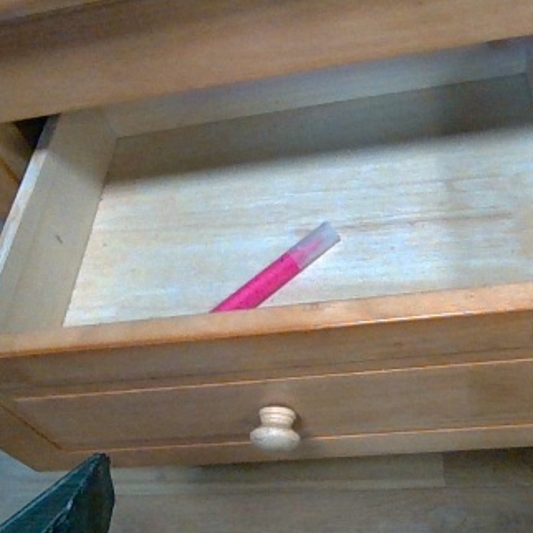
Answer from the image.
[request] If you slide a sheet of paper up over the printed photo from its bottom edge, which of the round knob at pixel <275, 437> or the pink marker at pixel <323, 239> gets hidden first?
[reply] the round knob
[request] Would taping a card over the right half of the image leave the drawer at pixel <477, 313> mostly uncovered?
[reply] no
